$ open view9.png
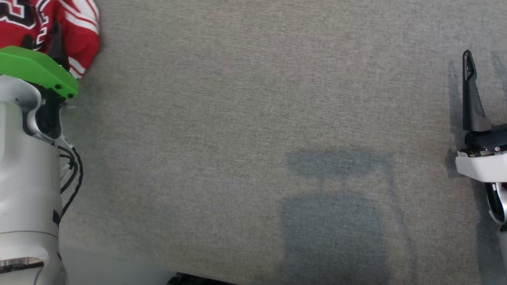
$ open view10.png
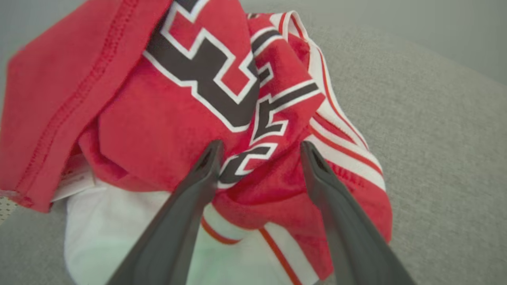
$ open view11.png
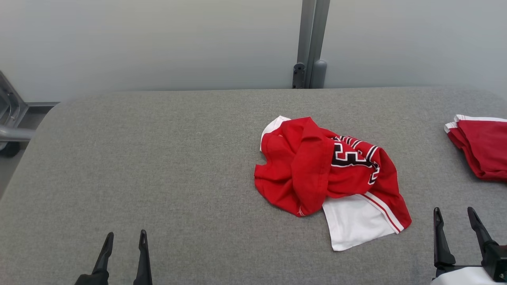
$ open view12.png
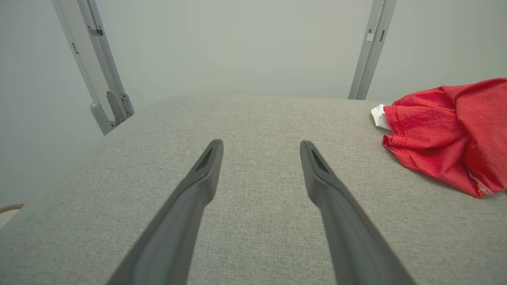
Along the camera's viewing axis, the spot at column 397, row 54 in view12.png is 66.9cm out.
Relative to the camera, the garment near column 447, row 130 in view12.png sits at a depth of 25.0cm.
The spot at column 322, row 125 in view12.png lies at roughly 34.7cm from the camera.
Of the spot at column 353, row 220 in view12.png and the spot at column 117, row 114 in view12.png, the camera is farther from the spot at column 117, row 114 in view12.png.
